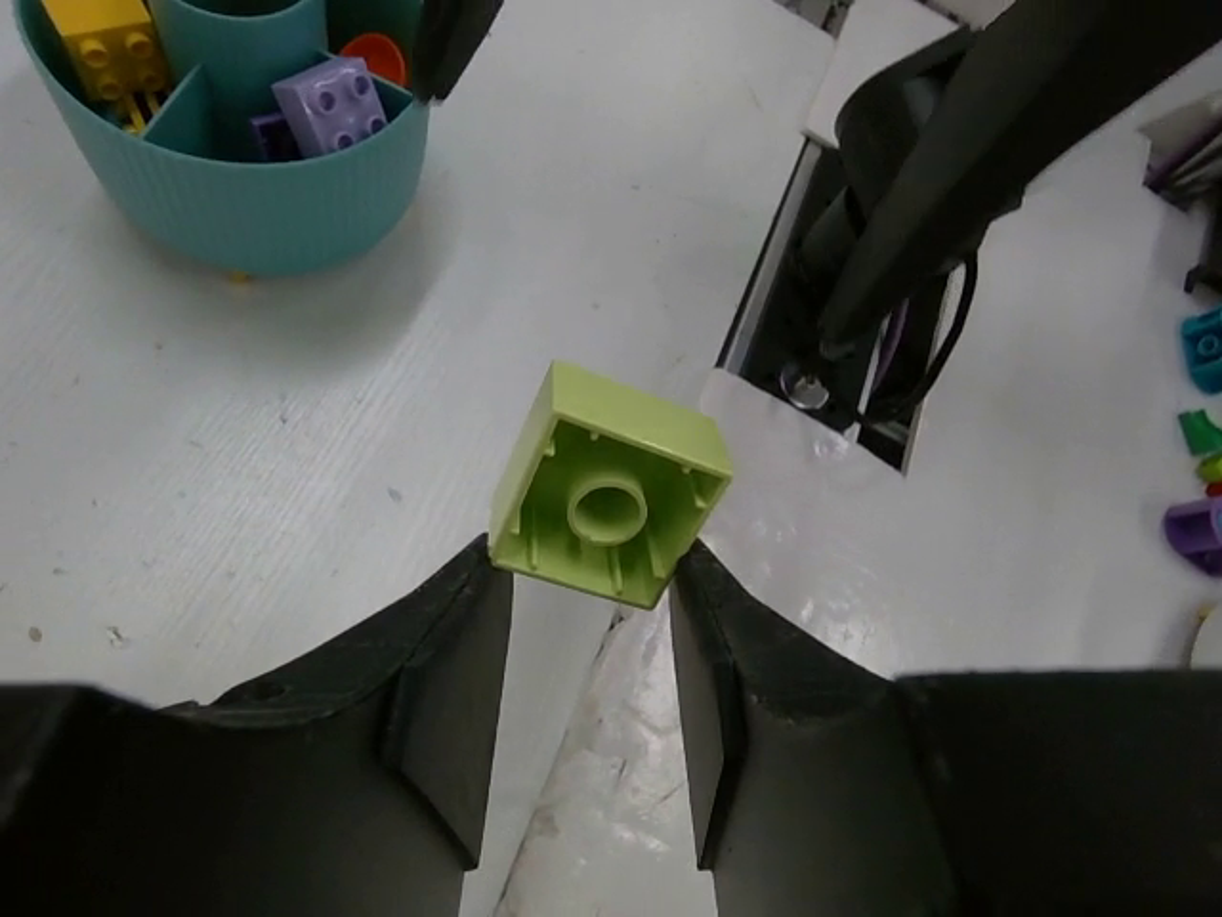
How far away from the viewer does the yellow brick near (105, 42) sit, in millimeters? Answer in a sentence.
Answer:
The yellow brick near (105, 42) lies at roughly 284 millimeters from the camera.
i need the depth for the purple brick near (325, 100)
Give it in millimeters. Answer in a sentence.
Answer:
The purple brick near (325, 100) has a depth from the camera of 283 millimeters.
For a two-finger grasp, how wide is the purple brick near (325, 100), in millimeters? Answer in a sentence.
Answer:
Side to side, the width of the purple brick near (325, 100) is about 38 millimeters.
